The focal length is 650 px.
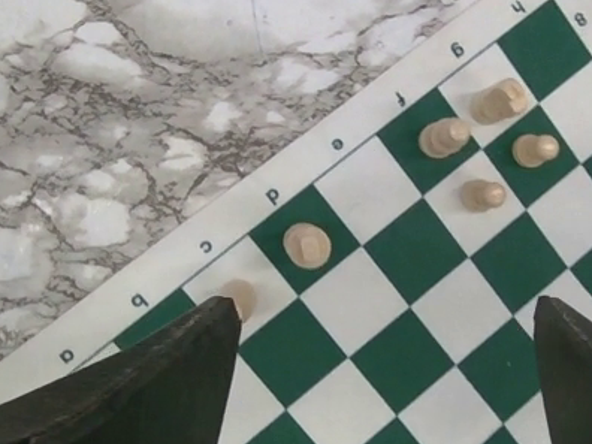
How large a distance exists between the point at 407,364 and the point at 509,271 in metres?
0.067

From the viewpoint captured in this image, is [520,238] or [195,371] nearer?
[195,371]

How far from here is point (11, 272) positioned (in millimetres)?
300

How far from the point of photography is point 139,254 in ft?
0.981

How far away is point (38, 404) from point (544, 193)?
264 millimetres

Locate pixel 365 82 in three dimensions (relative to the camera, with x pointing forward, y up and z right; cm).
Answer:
(30.1, 6.5, 3.3)

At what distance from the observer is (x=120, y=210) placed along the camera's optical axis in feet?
0.984

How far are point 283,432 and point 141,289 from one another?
0.091 metres

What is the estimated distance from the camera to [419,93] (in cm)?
30.0

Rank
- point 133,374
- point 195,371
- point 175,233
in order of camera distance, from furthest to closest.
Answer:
point 175,233, point 195,371, point 133,374

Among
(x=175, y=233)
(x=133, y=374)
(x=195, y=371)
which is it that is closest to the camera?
(x=133, y=374)

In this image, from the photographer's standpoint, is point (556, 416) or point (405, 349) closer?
point (556, 416)

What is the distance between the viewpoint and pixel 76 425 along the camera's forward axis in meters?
0.083

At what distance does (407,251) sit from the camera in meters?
0.302

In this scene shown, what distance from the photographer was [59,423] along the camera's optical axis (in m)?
0.084

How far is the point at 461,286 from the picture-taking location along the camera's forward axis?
303 mm

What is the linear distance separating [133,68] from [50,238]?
0.268 ft

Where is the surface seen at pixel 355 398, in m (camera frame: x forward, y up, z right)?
(0.303, -0.083, 0.028)

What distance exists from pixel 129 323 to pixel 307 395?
0.085 metres

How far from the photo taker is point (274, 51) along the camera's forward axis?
300 millimetres

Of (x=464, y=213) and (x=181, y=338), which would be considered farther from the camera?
(x=464, y=213)

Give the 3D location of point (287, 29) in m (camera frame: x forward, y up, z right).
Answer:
(0.300, 0.087, -0.002)

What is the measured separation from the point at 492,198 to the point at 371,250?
0.201 ft
